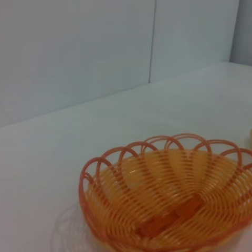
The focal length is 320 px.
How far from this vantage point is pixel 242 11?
0.855 metres

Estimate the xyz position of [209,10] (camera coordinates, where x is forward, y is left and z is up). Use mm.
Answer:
(742, -187, 261)

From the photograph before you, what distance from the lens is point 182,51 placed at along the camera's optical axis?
0.716 meters

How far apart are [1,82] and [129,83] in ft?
0.860

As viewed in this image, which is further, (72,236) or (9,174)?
(9,174)

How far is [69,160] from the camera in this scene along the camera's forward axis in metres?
0.369

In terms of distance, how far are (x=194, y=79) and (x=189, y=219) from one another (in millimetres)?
484

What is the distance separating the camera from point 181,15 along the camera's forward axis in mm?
670

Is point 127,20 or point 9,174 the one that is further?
point 127,20

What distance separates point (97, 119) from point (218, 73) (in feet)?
1.334

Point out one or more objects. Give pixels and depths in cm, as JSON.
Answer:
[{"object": "pale panelled wall", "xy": [51, 58], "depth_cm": 46.7}]

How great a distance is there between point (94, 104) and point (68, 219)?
0.289 meters

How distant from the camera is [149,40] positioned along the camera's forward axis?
0.618 meters

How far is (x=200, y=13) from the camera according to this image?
718 mm

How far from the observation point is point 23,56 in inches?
17.00

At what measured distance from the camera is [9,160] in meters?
0.363

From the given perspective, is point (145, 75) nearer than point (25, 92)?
No

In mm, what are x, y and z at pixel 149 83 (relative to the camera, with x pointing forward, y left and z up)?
(666, -47, 88)
